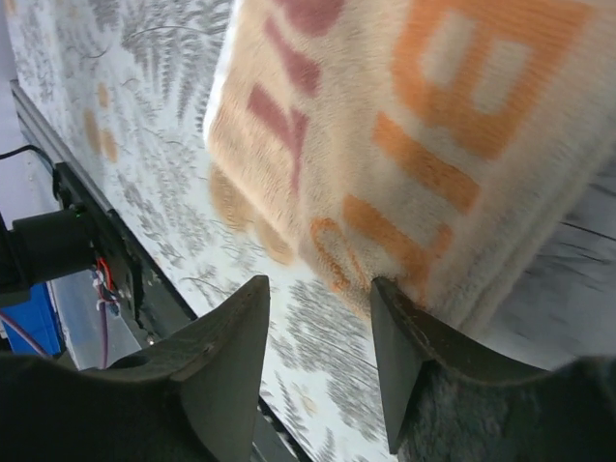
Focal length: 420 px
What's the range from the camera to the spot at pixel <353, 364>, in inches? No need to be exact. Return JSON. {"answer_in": 7}
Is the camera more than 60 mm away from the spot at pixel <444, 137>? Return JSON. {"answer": true}
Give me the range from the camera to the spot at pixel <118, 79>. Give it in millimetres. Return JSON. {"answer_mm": 290}
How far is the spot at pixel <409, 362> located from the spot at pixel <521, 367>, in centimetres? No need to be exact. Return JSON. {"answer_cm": 2}
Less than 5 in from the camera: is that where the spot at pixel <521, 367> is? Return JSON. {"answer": true}
